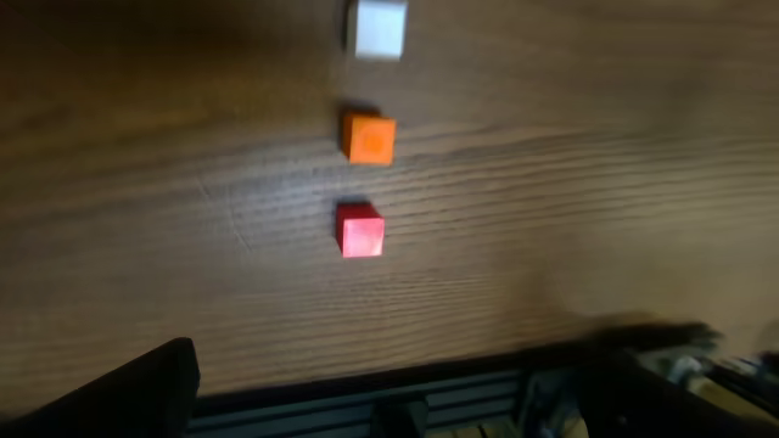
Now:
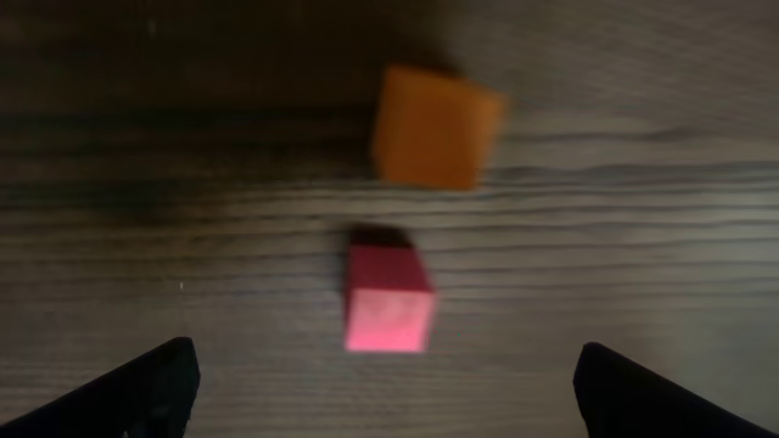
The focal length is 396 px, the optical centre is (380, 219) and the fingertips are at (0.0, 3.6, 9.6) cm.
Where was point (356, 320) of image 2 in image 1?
[347, 243]
